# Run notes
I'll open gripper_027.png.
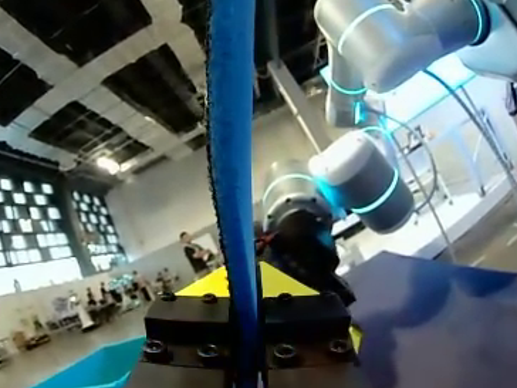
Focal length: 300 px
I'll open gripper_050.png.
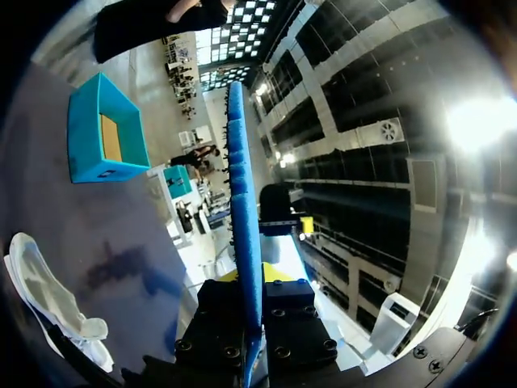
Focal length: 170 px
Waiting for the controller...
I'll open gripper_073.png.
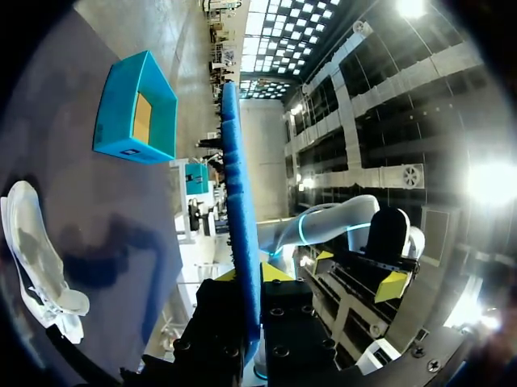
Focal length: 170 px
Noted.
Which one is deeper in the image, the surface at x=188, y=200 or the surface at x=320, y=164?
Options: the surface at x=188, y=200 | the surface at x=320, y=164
the surface at x=320, y=164
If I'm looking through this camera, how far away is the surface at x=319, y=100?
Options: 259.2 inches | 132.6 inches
259.2 inches
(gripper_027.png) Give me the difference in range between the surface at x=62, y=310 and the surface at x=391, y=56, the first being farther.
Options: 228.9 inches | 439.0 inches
228.9 inches
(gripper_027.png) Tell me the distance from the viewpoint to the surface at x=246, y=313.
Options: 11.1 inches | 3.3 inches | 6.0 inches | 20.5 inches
3.3 inches
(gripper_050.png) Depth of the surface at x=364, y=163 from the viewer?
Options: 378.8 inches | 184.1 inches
184.1 inches
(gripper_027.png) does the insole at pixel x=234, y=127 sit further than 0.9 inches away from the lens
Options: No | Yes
Yes
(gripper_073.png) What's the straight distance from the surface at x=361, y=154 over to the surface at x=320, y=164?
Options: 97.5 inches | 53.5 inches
97.5 inches
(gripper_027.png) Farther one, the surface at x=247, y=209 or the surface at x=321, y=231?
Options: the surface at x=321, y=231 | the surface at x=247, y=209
the surface at x=321, y=231
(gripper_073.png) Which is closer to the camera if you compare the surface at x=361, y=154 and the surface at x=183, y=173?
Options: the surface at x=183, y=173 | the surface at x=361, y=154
the surface at x=183, y=173
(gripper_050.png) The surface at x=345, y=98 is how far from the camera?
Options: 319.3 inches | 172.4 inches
172.4 inches
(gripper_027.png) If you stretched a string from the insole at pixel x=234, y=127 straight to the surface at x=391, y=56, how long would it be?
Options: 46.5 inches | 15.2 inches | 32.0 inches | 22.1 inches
15.2 inches
